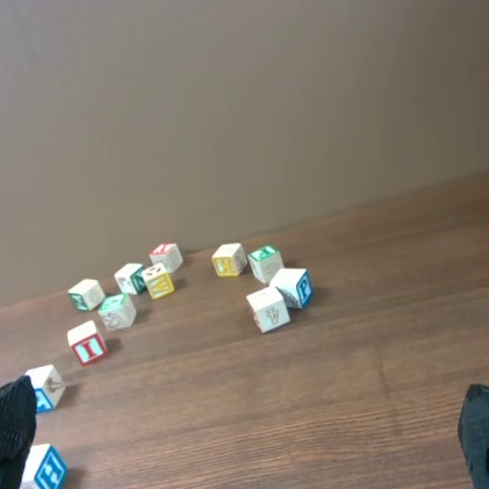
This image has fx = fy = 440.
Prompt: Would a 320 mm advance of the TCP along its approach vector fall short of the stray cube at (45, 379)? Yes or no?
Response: no

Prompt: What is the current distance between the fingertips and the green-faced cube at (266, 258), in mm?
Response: 406 mm

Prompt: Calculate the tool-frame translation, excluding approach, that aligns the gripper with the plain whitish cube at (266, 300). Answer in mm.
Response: right by 16 mm; down by 154 mm

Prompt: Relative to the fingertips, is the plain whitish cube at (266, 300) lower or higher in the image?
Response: higher

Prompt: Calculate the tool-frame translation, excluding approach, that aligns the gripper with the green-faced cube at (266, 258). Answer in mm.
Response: right by 18 mm; down by 152 mm

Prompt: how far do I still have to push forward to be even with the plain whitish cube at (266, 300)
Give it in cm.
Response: 29.0 cm

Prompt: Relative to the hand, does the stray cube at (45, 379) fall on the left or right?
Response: left

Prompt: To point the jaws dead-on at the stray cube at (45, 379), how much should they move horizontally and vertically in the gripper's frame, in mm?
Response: left by 194 mm; down by 218 mm

